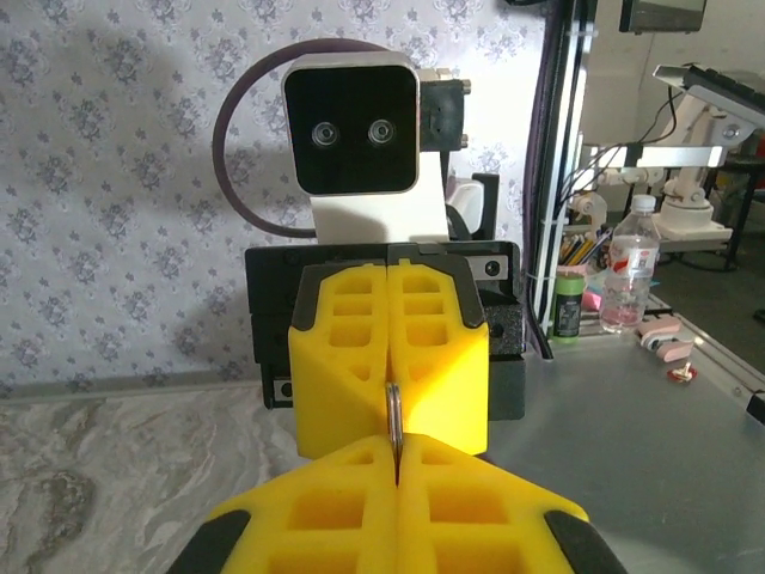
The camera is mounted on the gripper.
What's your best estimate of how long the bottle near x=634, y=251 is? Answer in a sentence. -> It's about 226 millimetres long.
